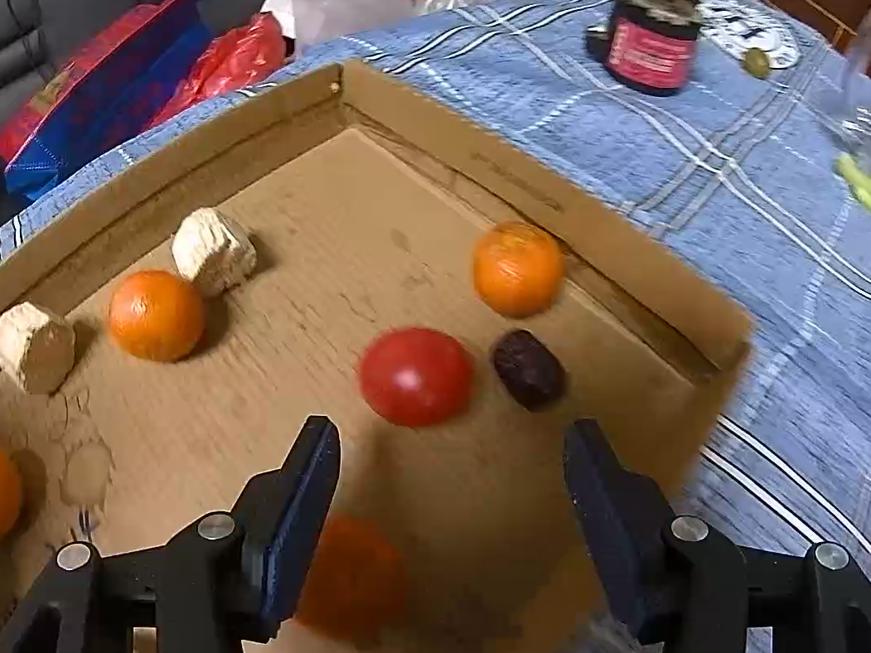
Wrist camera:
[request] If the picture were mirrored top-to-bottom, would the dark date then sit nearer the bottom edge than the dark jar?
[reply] no
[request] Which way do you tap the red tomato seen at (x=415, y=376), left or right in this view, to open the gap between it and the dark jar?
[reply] left
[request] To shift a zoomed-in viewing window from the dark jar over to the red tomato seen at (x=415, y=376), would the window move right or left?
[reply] left
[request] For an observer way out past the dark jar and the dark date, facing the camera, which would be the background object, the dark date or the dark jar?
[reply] the dark date
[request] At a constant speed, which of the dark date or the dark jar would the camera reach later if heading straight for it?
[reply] the dark jar
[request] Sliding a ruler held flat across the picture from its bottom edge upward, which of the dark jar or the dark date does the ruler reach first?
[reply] the dark date
